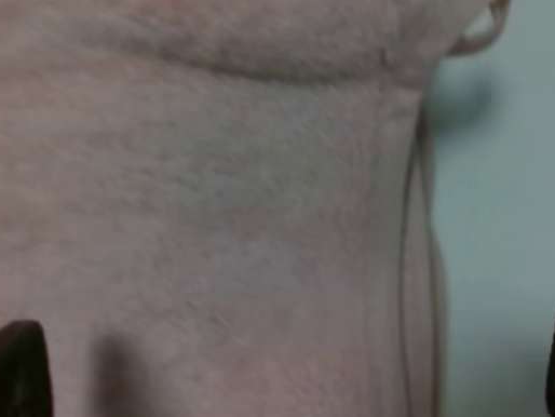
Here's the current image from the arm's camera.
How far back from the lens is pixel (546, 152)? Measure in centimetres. 17.7 centimetres
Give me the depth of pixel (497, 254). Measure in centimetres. 18.0 centimetres
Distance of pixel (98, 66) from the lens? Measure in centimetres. 16.0 centimetres
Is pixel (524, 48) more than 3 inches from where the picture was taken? yes
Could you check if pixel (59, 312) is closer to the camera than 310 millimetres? yes
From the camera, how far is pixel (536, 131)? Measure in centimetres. 17.6 centimetres
